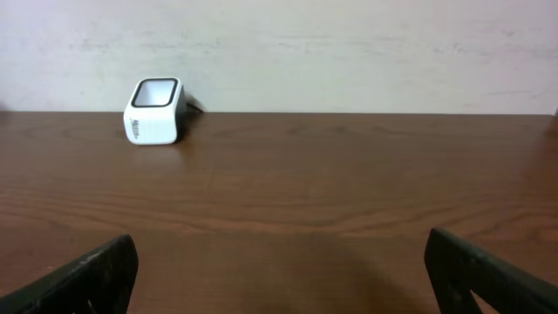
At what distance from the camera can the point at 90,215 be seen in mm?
350

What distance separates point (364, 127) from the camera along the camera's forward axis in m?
0.544

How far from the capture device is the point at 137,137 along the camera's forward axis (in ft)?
1.599

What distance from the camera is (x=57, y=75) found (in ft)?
1.961

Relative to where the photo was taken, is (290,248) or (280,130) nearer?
(290,248)

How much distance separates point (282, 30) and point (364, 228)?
0.396 m

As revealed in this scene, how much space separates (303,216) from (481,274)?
0.902 feet

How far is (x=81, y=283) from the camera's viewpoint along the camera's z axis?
6.8 cm

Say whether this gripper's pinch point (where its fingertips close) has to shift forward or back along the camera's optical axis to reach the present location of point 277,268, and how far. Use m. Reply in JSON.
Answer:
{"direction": "forward", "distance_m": 0.186}

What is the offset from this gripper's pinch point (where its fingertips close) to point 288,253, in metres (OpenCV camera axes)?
(0.012, 0.067, 0.201)

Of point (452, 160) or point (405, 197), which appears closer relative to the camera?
point (405, 197)

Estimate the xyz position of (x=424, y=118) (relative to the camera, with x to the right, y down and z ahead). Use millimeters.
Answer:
(304, -77, 580)

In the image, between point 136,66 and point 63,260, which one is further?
point 136,66

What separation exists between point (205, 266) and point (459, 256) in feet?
0.834

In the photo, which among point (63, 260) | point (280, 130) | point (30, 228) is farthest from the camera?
point (280, 130)

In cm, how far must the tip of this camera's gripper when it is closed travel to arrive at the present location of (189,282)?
21.1

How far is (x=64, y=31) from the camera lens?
0.552 m

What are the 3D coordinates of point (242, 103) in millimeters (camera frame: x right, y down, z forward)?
(-73, -114, 614)

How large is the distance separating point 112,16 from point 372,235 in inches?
23.26

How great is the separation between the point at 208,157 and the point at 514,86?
625 mm

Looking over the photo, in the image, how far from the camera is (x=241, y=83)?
1.941ft

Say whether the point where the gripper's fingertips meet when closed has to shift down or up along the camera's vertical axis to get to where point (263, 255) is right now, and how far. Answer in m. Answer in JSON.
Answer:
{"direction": "down", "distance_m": 0.069}

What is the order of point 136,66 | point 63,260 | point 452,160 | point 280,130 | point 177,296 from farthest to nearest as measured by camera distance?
point 136,66 > point 280,130 > point 452,160 > point 63,260 > point 177,296

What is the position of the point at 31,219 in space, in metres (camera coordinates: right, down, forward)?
(-0.302, 0.078, 0.345)

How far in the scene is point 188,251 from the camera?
0.986 ft

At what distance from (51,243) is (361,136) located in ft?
1.554

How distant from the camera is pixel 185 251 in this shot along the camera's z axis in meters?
0.299
